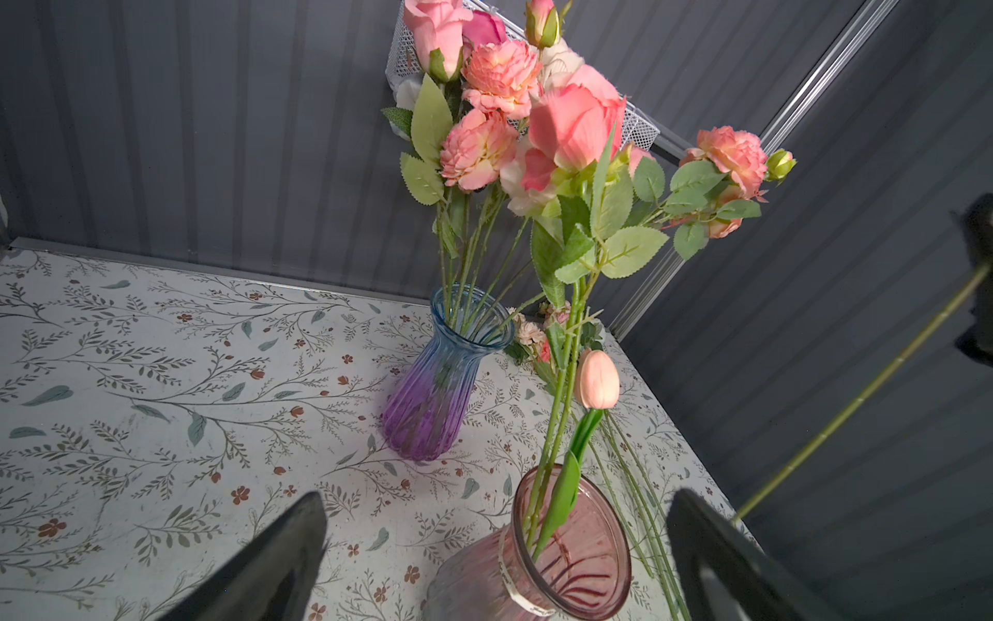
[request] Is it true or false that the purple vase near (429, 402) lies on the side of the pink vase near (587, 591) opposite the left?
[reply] false
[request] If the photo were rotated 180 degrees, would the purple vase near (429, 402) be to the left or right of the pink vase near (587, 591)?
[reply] right
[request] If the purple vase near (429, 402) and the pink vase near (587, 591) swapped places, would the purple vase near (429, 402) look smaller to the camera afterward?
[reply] no
